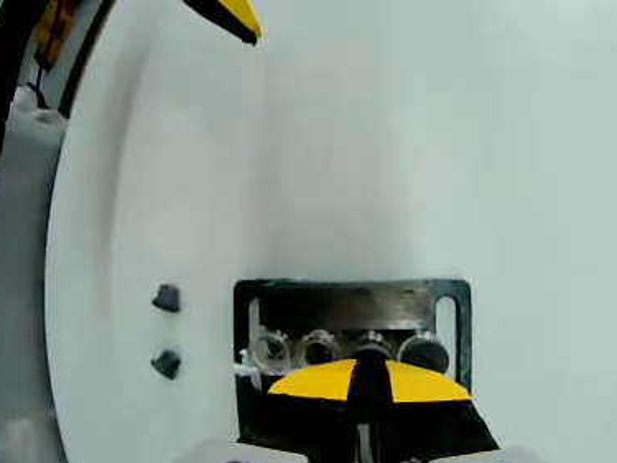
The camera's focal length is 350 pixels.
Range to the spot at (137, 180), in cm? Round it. 24
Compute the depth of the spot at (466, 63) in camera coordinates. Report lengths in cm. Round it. 21
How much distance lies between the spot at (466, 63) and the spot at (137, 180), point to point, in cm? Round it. 25
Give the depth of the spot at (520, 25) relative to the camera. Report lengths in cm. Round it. 20
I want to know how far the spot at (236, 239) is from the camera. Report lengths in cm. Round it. 22
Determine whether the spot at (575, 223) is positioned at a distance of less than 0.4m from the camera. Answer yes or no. Yes.
